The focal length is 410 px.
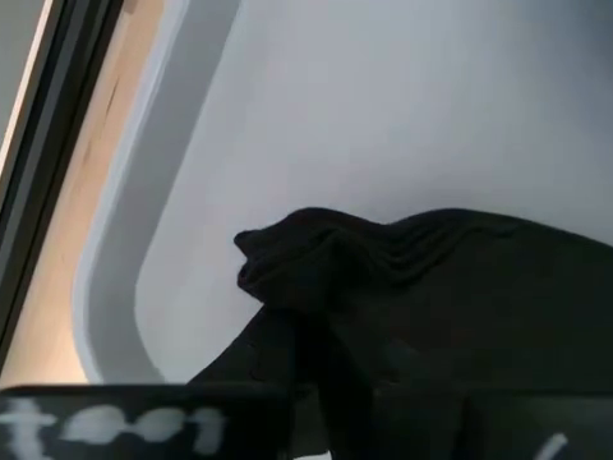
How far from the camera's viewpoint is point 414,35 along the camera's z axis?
0.165 m

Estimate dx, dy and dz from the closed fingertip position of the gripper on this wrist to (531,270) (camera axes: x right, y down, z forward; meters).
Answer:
(0.078, -0.006, 0.042)

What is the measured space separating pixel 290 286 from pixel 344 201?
0.082 m

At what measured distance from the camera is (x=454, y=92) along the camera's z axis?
0.538 ft

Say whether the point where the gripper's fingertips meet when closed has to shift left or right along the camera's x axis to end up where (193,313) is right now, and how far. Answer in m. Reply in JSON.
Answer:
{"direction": "left", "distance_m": 0.054}

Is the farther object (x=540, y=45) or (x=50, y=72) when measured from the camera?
(x=50, y=72)

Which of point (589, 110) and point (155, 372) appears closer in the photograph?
point (589, 110)

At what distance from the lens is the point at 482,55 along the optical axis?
162mm

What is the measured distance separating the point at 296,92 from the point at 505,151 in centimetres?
8.5

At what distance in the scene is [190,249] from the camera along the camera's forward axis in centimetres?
19.2

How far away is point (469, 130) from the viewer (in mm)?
163

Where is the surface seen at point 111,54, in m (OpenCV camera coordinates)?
(-0.095, -0.086, 0.194)

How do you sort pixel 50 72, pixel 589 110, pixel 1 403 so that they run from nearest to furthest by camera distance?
pixel 1 403 < pixel 589 110 < pixel 50 72

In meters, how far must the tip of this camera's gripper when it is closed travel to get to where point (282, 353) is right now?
0.041

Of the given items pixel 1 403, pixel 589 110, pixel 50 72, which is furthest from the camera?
pixel 50 72

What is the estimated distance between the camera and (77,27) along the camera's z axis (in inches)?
7.23

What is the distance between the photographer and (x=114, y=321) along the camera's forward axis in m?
0.197

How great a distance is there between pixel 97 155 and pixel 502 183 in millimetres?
183

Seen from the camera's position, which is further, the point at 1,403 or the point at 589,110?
the point at 589,110

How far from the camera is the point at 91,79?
195mm

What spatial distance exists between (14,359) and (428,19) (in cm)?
26.7

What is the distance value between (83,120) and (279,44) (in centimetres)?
10.6

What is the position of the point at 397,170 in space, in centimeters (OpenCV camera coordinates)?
(3.6, -2.4, 16.9)

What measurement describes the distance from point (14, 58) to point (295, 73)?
1.361 m

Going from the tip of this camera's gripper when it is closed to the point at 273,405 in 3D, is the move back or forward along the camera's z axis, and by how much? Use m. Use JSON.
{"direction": "back", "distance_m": 0.075}

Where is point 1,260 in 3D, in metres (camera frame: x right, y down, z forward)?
(-0.159, 0.016, 0.200)

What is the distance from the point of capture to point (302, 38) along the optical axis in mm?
173
